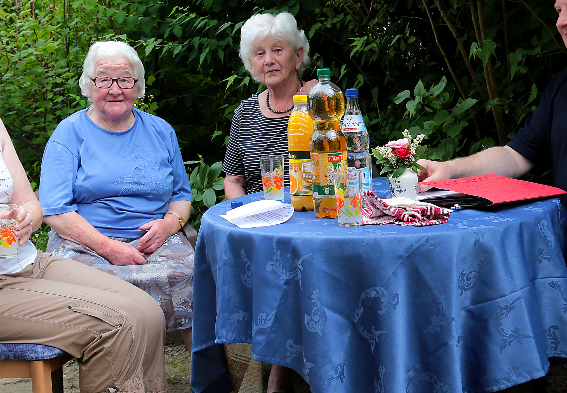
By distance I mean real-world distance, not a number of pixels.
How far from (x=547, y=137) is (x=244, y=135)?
1.38 metres

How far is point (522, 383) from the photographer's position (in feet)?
6.94

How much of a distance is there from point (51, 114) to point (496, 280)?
3361 mm

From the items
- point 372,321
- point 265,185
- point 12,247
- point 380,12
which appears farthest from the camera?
point 380,12

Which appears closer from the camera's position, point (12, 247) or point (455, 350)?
point (455, 350)

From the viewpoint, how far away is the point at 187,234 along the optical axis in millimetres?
3279

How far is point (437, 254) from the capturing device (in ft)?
6.02

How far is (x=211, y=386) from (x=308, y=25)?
2.46m

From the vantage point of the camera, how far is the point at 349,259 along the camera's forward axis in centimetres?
184

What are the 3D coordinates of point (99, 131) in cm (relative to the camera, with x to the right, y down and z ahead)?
(-82, -29, 309)

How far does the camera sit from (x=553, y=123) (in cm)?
261

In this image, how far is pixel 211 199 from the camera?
11.9 feet

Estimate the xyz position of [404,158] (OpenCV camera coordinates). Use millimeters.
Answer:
(410, -128, 2355)

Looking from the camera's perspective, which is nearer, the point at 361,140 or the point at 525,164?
the point at 361,140

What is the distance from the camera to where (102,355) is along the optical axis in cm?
210

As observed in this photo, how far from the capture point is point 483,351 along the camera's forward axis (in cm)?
195

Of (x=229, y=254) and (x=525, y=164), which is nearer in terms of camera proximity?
(x=229, y=254)

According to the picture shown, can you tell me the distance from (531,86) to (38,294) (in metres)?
2.29

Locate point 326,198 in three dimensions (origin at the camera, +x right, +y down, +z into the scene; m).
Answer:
(0.13, 0.01, 2.13)

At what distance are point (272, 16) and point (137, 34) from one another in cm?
145

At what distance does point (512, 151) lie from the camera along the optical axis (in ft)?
9.14

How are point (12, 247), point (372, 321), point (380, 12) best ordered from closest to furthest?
point (372, 321)
point (12, 247)
point (380, 12)

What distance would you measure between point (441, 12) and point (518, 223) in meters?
1.57
